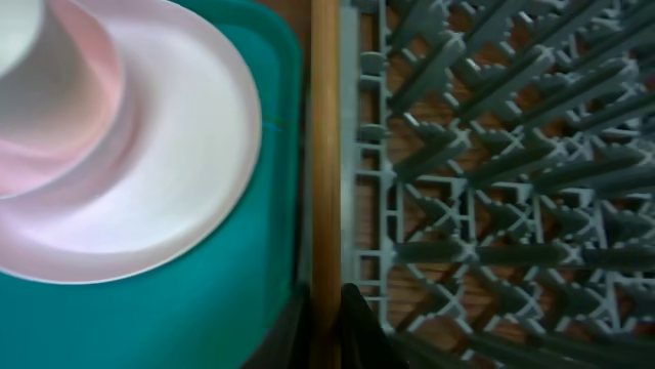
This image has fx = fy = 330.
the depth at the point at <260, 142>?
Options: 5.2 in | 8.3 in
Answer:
8.3 in
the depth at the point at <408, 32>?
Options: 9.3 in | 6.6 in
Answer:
9.3 in
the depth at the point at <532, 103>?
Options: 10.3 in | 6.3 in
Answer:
10.3 in
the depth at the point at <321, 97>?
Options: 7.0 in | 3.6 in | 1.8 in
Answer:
3.6 in
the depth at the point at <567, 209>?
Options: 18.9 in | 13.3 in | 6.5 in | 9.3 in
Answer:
9.3 in
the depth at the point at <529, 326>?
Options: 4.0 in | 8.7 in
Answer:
8.7 in
